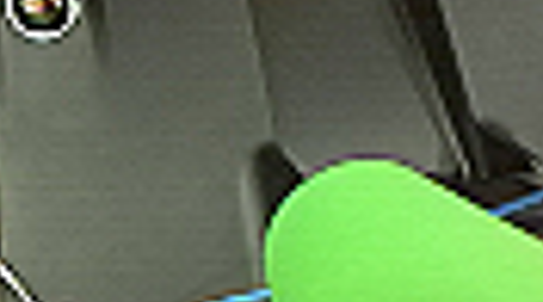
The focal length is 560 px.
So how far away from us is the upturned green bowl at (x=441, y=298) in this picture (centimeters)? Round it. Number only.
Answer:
11
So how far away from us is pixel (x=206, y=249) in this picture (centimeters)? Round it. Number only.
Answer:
41
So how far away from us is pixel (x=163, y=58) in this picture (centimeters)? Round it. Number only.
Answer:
44
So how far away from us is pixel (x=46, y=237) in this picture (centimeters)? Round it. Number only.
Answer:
38
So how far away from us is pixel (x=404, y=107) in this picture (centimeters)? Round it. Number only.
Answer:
54
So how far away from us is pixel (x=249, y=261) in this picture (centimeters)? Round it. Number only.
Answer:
41
